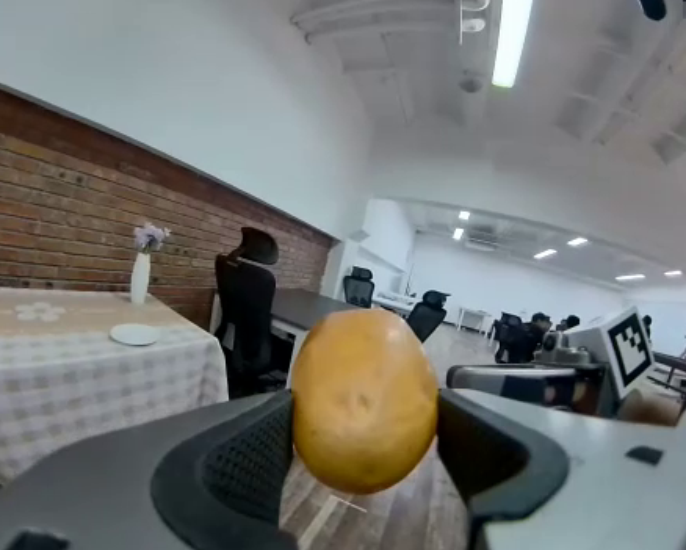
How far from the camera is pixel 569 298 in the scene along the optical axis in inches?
166.01

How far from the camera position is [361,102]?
2.508m

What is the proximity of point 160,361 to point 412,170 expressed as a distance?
120.10 inches

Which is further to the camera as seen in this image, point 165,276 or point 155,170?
point 165,276

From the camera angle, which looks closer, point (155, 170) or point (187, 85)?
point (187, 85)

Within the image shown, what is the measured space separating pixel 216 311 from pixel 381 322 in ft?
5.763

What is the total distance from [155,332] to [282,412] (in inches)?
33.47

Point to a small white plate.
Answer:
(133, 334)

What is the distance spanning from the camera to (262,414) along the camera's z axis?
0.070m

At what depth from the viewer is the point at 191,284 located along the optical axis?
4.685 feet

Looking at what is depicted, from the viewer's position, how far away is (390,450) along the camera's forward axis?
0.071 metres

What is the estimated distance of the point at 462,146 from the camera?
8.301 feet

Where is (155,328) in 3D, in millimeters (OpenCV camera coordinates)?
(-654, 183, 712)

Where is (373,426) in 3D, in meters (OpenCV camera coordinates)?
(0.010, 0.052, 0.073)

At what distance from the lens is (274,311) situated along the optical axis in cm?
141.0

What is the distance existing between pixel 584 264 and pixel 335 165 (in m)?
6.080

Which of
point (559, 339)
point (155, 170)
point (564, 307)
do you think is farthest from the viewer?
point (564, 307)

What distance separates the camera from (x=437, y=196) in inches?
103.63
